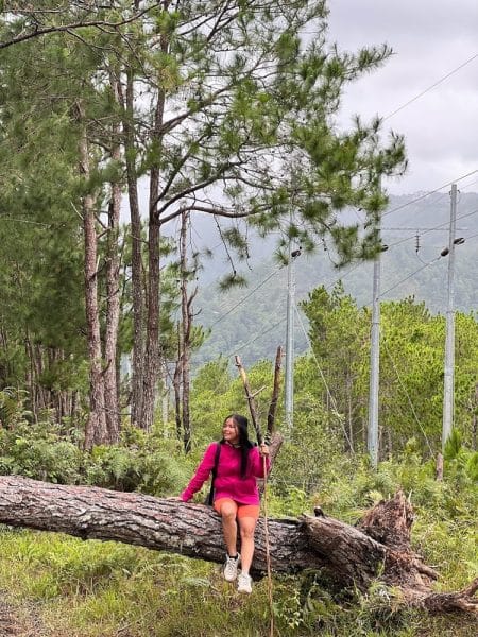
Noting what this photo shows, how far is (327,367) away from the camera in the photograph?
34156 millimetres

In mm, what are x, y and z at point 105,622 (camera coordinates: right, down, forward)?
(-1028, 2346, 5184)

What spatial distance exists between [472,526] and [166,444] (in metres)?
4.21

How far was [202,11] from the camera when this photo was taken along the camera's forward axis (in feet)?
31.9

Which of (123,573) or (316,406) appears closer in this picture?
(123,573)

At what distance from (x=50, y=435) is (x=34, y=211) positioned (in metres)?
7.50

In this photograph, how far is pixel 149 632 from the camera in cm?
503

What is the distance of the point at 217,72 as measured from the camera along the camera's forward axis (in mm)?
9258

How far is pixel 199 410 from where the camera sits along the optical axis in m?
43.2

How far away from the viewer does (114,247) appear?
47.7 feet

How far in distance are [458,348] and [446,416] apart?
13.0 m

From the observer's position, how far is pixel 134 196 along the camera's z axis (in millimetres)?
11250

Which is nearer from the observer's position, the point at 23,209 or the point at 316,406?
the point at 316,406

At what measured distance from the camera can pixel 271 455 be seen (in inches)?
270

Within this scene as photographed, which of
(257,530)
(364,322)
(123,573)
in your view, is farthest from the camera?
(364,322)

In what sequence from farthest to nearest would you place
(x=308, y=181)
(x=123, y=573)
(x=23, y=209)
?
(x=23, y=209) → (x=308, y=181) → (x=123, y=573)

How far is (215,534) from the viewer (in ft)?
16.5

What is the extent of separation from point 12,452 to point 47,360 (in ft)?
45.9

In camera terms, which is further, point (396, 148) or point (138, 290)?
point (138, 290)

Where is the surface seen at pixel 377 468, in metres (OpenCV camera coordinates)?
(1.93, 2.09, 9.37)

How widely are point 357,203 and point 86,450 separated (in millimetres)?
5162

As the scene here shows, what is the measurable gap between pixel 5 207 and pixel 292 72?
25.8 feet

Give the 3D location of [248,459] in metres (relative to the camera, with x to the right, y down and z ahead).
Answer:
(0.07, 1.09, 5.19)
